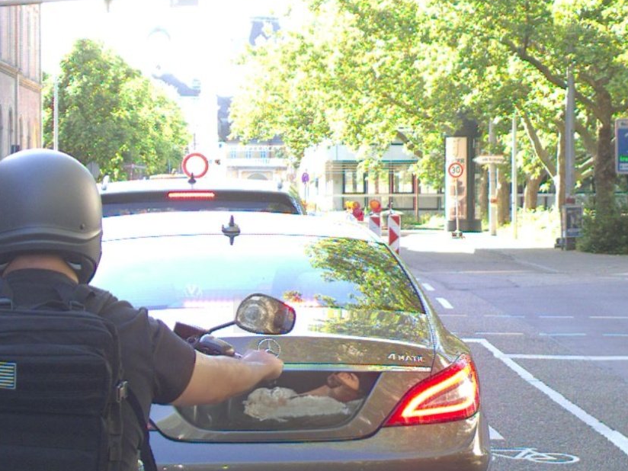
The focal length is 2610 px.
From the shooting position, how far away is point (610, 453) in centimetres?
1552

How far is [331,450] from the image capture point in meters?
9.17

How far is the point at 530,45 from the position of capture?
7576 cm

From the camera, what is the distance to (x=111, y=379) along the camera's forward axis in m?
4.86

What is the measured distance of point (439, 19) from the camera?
75.8 metres

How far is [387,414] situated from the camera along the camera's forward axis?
921 cm

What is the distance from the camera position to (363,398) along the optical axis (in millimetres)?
9079

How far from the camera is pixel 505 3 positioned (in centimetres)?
7020

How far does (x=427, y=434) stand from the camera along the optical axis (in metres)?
9.37
